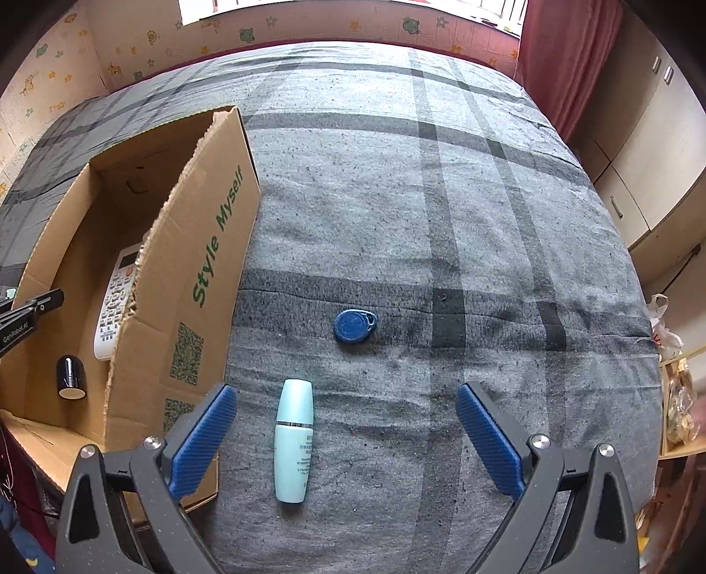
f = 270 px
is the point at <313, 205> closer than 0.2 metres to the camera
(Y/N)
N
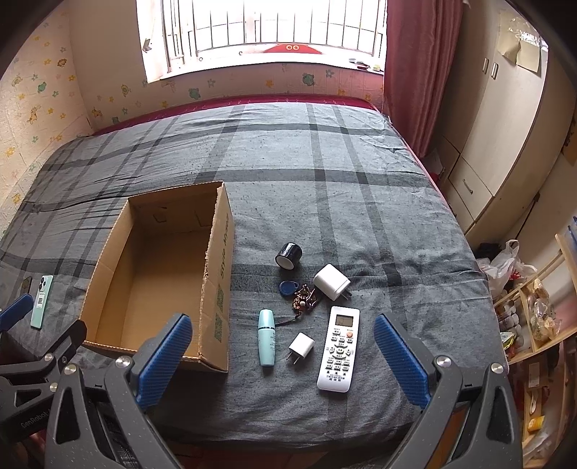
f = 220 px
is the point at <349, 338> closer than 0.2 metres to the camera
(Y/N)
N
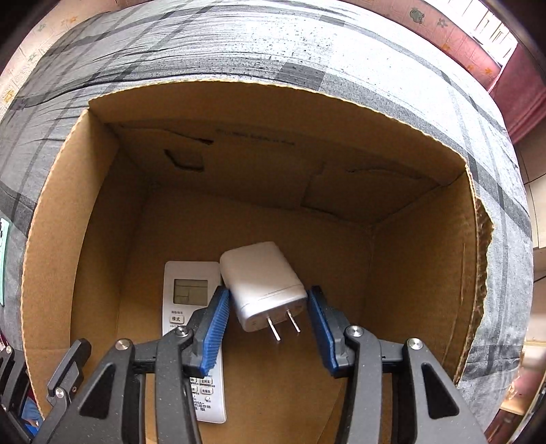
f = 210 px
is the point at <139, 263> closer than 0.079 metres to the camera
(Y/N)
N
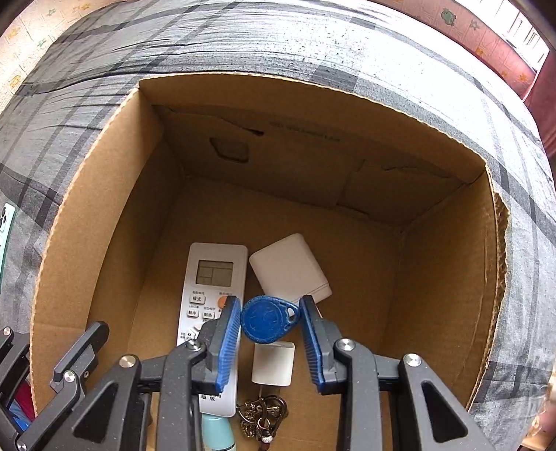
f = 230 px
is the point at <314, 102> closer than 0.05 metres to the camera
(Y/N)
N
